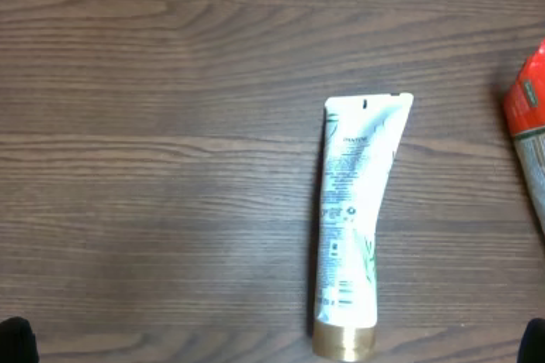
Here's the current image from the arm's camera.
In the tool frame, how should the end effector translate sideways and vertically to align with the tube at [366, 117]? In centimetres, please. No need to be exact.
Right by 8 cm, down by 5 cm
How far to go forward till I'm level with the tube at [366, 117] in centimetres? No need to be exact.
29 cm
